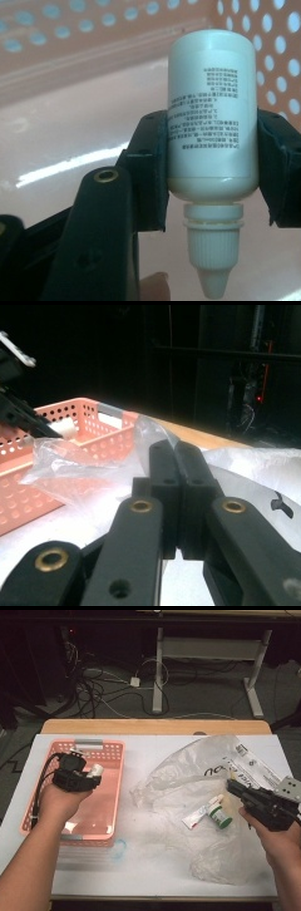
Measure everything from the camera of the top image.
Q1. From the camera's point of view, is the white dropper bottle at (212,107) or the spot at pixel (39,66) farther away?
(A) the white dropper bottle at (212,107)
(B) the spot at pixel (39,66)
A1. (B) the spot at pixel (39,66)

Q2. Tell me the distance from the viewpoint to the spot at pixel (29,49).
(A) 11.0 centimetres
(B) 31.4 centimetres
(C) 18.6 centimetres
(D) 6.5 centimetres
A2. (C) 18.6 centimetres

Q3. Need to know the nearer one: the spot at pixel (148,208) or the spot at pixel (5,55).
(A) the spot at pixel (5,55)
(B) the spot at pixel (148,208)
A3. (B) the spot at pixel (148,208)

